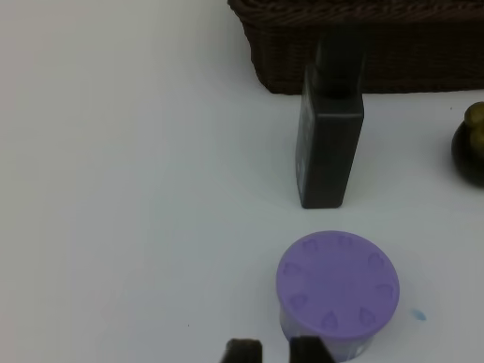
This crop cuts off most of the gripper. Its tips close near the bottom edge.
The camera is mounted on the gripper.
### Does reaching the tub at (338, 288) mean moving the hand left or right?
Right.

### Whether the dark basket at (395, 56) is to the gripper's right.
Yes.

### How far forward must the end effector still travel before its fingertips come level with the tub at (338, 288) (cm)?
20.2 cm.

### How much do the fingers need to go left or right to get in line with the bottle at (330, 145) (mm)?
45 mm right.

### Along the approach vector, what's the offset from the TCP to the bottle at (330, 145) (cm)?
27.4 cm.

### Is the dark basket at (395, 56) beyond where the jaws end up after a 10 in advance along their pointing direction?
Yes.

